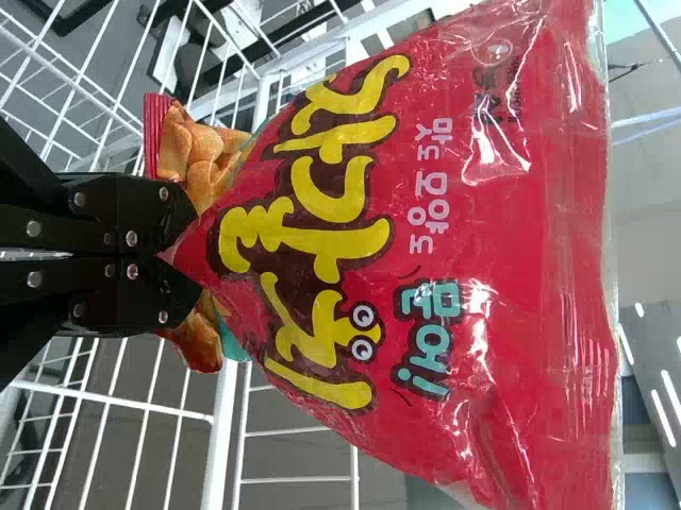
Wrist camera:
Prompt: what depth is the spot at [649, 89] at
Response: 1.29m, roughly.

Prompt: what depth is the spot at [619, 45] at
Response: 1.42m, roughly.

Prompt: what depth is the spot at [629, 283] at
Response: 1.52m, roughly.

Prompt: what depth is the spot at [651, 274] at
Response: 1.46m, roughly.

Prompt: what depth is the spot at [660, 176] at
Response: 1.15m, roughly.

